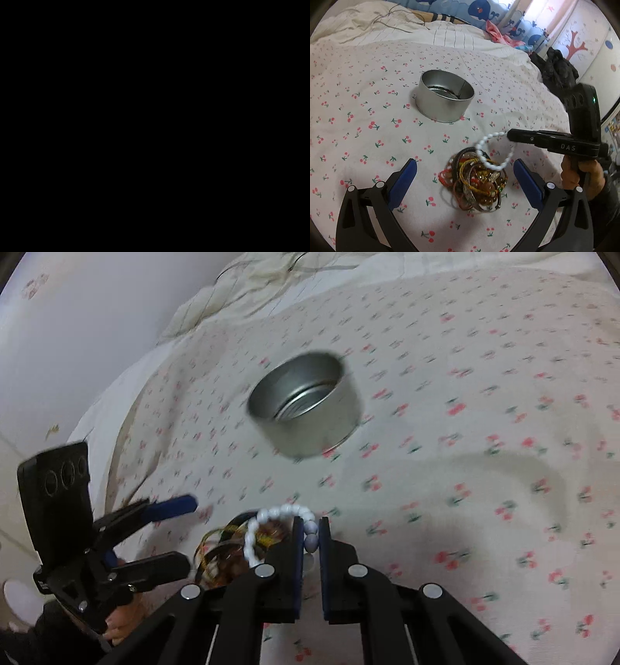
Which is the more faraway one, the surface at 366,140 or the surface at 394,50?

I think the surface at 394,50.

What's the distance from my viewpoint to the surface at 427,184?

I'd estimate 12.8 cm.

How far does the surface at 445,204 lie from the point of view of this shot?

That's 11.8 cm.

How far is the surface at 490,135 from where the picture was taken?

Looks like 21.4 cm.

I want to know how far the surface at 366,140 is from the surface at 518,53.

Close to 105.8 cm.

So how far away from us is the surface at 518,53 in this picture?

76.0 cm or so.

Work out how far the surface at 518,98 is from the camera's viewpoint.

Roughly 34.3 cm.

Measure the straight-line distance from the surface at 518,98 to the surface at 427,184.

My estimate is 34.4 cm.

